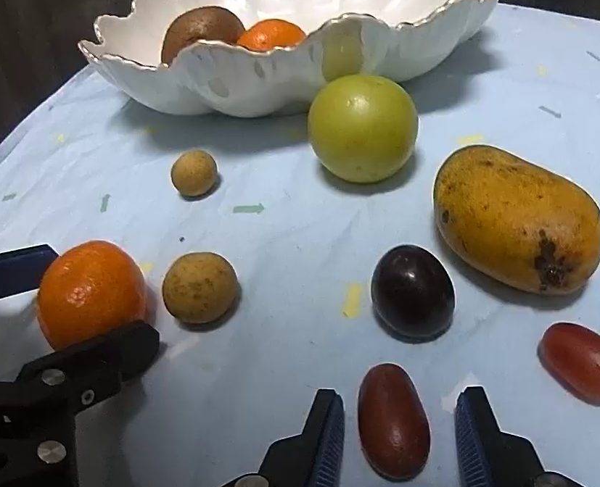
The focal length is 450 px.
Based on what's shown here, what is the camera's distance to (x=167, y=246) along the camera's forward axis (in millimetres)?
194

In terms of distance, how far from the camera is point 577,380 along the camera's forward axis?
106 millimetres

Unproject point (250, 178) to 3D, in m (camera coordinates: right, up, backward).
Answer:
(-0.024, 0.031, -0.215)

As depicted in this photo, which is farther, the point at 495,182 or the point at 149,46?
the point at 149,46

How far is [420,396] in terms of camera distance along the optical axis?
0.12m

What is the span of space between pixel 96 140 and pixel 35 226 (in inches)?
3.11

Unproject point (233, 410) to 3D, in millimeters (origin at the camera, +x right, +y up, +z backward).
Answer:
(-23, -51, -133)

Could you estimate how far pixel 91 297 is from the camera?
0.457 feet

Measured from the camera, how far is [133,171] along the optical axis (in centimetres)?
24.4

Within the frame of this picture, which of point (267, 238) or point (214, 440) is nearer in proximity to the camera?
point (214, 440)

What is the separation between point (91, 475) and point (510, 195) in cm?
16.6

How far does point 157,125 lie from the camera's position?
276 mm

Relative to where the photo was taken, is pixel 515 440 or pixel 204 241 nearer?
pixel 515 440

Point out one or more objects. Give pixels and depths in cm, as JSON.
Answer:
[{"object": "pale green round fruit", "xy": [363, 128], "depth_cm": 17.2}, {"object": "smaller tan round fruit", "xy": [194, 173], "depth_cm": 20.6}, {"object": "dark purple round plum", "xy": [412, 293], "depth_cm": 12.8}, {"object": "brown fuzzy kiwi", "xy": [202, 30], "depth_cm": 22.8}, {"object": "white scalloped ceramic bowl", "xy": [218, 82], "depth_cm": 19.8}, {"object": "dark red oblong fruit", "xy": [394, 419], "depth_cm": 10.6}]

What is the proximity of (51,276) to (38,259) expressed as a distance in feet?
0.11

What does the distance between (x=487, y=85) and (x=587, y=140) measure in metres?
0.08

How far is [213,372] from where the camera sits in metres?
0.14

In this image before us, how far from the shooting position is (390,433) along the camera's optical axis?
0.10 m
